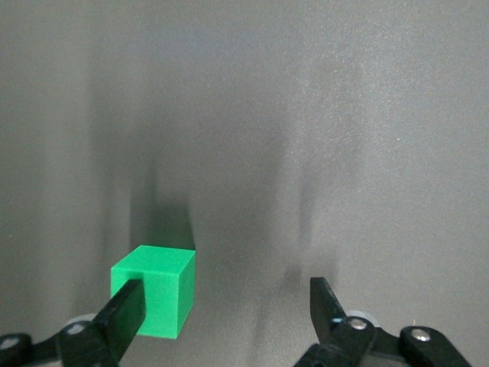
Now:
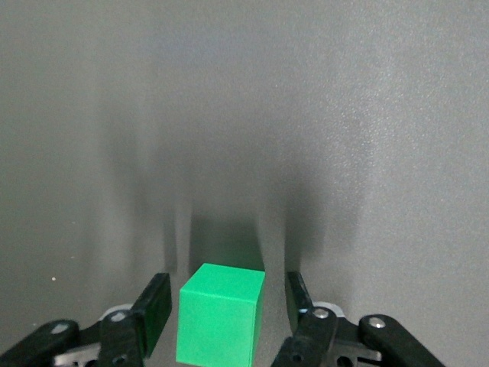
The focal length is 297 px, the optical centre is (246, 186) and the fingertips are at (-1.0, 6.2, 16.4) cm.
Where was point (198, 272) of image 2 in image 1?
[132, 252]
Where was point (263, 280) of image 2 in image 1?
[192, 257]
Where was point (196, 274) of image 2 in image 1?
[130, 253]
